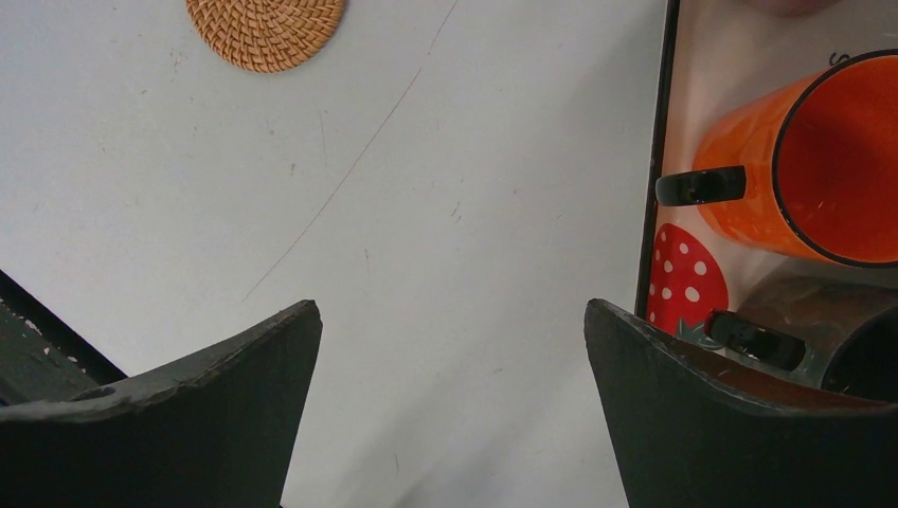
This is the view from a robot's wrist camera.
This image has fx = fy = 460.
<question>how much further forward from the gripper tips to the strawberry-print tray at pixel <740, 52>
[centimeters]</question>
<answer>17.3cm.</answer>
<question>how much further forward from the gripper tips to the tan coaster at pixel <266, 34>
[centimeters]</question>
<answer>19.7cm.</answer>
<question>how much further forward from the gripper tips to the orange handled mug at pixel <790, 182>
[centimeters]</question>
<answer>11.5cm.</answer>
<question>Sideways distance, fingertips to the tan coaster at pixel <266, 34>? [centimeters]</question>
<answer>Best guess: 11.3cm to the left.</answer>
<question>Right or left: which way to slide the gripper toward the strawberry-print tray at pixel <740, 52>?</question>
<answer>The answer is right.</answer>
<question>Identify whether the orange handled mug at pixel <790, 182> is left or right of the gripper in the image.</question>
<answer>Right!</answer>
